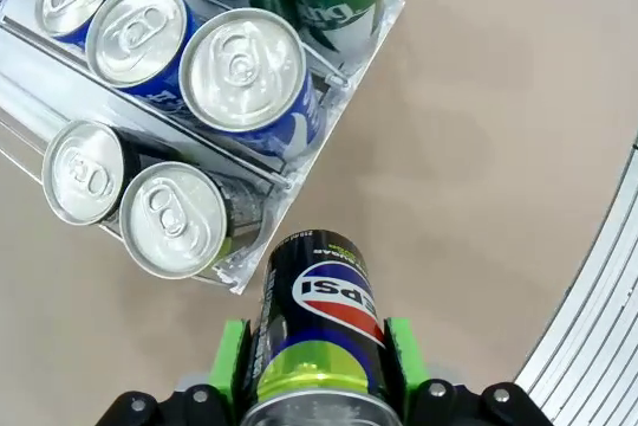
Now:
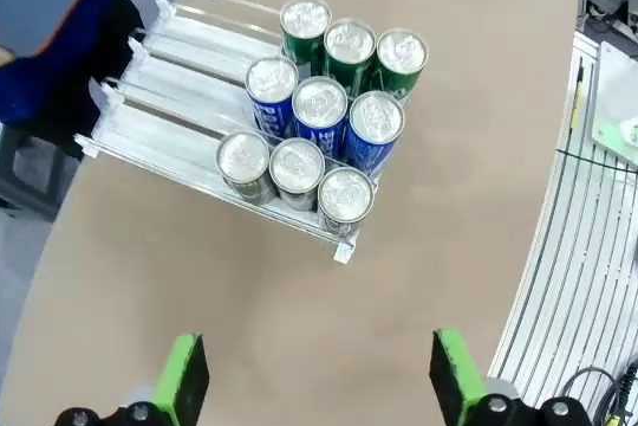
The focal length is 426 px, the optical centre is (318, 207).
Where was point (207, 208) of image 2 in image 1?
hidden
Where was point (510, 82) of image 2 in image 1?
[576, 24]
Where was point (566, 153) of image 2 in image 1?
[635, 146]
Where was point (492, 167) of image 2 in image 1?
[520, 165]
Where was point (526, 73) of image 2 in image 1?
[602, 16]
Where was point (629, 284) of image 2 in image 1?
out of view
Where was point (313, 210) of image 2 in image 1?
hidden
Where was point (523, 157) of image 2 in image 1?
[577, 156]
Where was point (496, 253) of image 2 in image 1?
[496, 312]
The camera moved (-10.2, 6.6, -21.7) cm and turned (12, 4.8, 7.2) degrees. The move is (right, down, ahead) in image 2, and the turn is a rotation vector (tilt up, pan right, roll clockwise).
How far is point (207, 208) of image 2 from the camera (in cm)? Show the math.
In image 1: hidden, so can't triangulate
Depth by eye: about 51.0 cm
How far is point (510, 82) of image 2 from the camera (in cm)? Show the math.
In image 1: (576, 24)
Lens distortion: too large to triangulate
Depth by eye: about 54.8 cm
